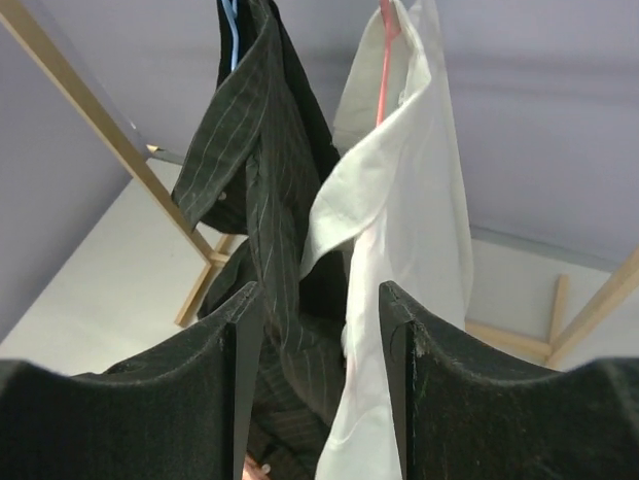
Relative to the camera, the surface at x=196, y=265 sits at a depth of 31.7 inches.
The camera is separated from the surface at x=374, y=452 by 11.0 inches.
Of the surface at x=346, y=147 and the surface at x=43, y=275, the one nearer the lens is the surface at x=346, y=147.
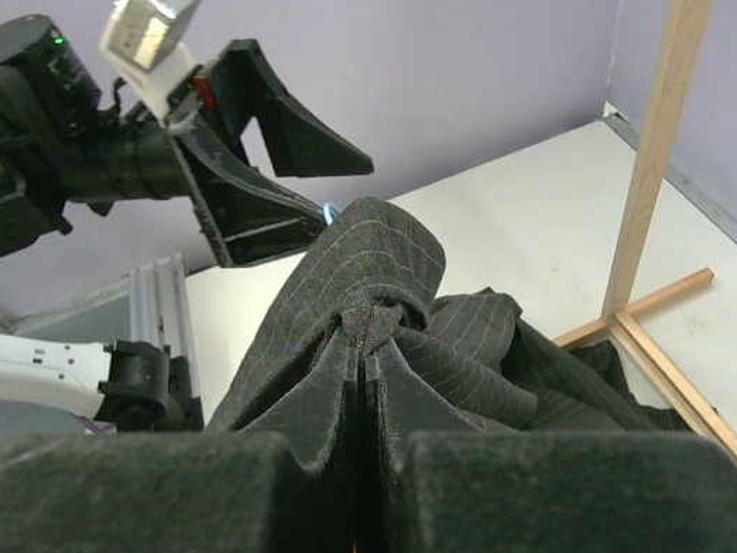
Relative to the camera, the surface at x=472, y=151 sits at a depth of 35.7 inches.
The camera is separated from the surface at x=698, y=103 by 28.6 inches.
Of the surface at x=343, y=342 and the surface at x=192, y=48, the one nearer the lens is the surface at x=343, y=342.
